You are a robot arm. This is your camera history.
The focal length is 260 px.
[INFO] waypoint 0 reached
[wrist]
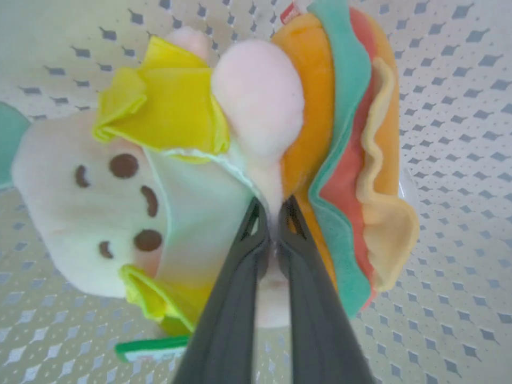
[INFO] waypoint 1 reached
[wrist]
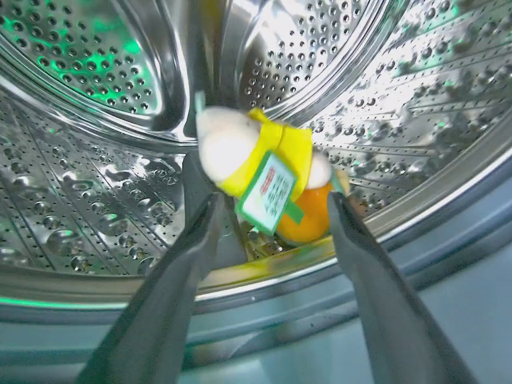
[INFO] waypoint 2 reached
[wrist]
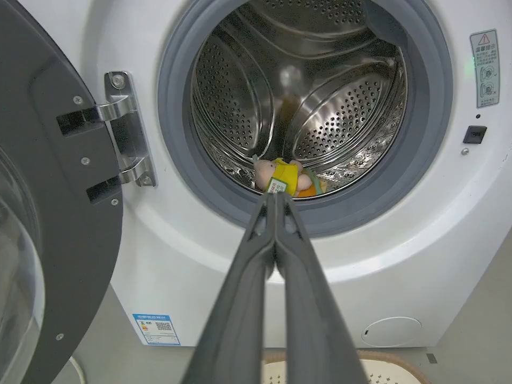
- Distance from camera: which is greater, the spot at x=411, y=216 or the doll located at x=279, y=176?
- The doll located at x=279, y=176.
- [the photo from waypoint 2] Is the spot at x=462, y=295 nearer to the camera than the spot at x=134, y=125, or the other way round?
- The spot at x=134, y=125.
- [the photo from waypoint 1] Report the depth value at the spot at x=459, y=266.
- 12.1 cm.
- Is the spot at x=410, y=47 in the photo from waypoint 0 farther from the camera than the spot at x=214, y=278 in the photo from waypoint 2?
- No.
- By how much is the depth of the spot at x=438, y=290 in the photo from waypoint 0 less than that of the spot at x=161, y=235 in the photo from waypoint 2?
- 22.7 cm.
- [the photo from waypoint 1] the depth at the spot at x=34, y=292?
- 12.1 cm.
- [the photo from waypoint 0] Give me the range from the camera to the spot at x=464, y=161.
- 14.2 cm.
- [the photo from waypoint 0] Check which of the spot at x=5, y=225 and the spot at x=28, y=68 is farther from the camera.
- The spot at x=5, y=225.
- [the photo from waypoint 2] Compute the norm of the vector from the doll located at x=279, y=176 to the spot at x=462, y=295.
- 38.3 cm.
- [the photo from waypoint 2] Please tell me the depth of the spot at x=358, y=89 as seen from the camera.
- 59.8 cm.
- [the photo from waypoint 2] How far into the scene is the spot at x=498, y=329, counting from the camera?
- 54.2 cm.
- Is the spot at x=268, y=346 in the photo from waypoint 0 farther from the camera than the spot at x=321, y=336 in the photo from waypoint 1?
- Yes.
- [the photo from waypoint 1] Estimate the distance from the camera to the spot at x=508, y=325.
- 9.8 cm.
